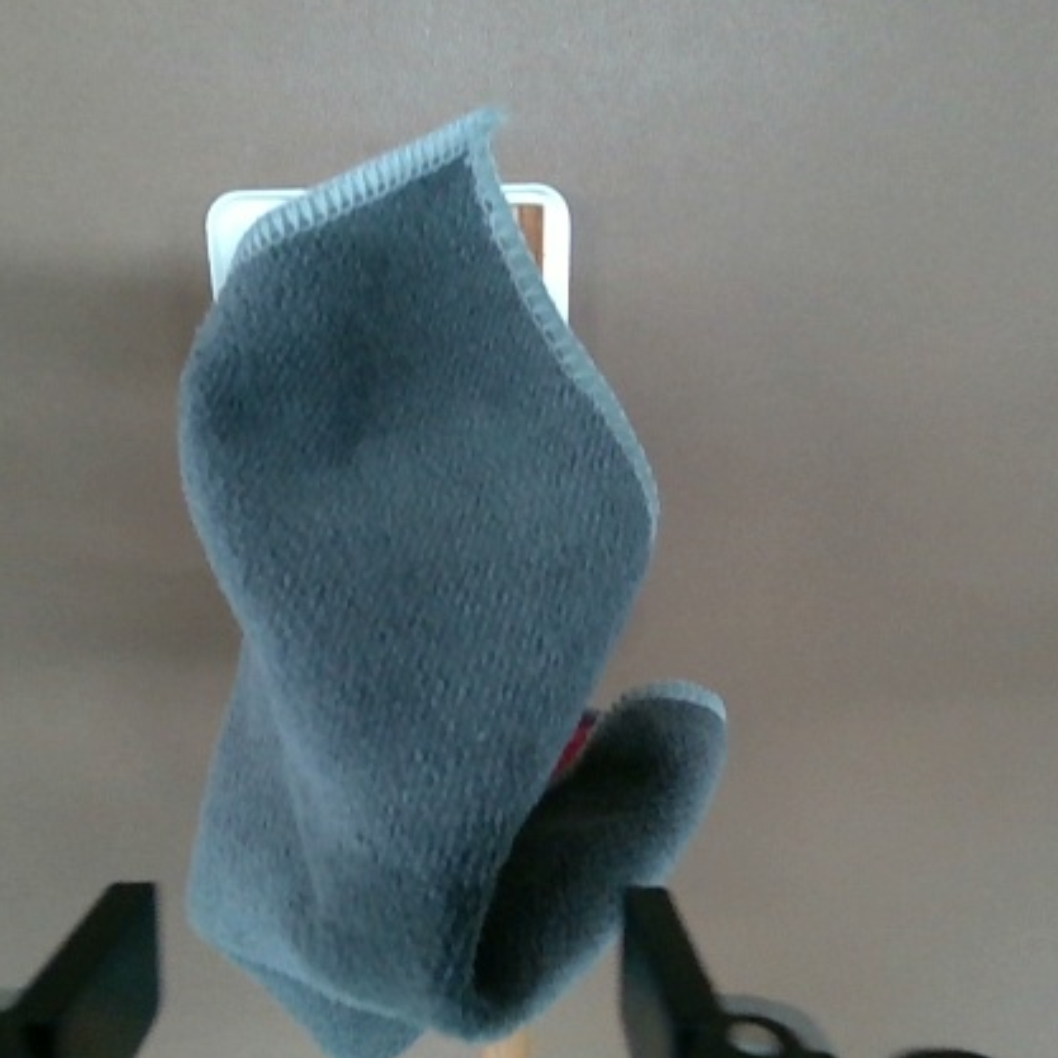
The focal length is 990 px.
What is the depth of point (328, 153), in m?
0.280
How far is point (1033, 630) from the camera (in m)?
0.362
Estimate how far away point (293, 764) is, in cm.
16.1
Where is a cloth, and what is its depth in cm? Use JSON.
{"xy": [397, 589], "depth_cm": 16.1}
